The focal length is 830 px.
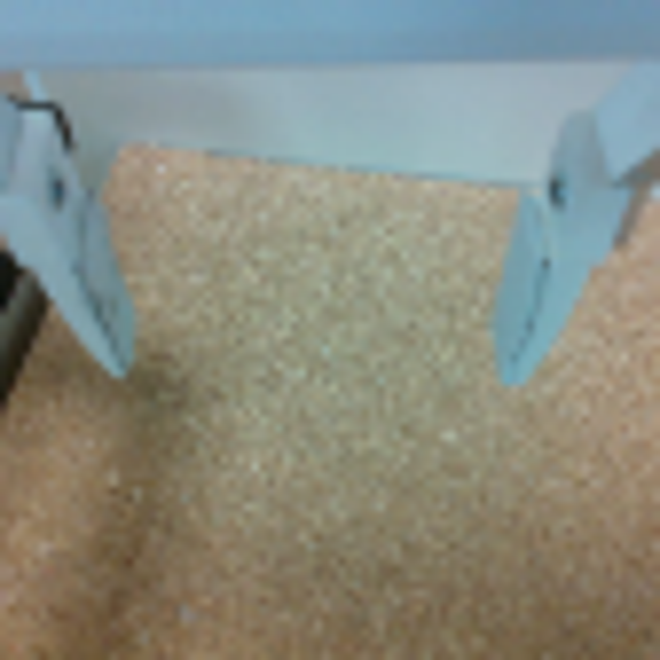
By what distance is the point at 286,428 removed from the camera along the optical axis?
369 millimetres

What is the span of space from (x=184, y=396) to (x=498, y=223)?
7.56 inches

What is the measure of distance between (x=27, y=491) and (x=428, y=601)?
17.1 centimetres

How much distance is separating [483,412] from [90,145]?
277mm

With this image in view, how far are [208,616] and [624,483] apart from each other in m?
0.18

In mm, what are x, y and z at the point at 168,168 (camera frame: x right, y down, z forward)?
(-95, -91, 466)

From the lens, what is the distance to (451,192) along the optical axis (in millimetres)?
461

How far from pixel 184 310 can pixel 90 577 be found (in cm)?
13.6

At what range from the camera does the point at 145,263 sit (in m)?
0.43

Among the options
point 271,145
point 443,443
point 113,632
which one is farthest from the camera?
point 271,145

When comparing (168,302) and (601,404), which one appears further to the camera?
(168,302)

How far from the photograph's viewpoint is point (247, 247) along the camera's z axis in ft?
1.42

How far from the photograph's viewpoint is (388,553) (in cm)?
33.6

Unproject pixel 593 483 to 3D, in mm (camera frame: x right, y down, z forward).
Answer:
(109, 65, 357)

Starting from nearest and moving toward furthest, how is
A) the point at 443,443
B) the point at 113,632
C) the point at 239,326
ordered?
the point at 113,632
the point at 443,443
the point at 239,326

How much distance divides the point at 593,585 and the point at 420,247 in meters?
0.19

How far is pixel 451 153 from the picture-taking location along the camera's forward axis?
46.8 centimetres

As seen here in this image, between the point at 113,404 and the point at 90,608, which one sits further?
the point at 113,404

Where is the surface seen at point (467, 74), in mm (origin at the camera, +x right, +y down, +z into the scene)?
(68, -135, 435)

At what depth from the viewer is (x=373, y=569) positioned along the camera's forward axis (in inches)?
13.06

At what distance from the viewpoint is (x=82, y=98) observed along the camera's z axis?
0.46m

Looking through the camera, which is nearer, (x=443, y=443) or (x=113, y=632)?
(x=113, y=632)

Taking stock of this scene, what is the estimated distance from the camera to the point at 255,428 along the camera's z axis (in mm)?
369
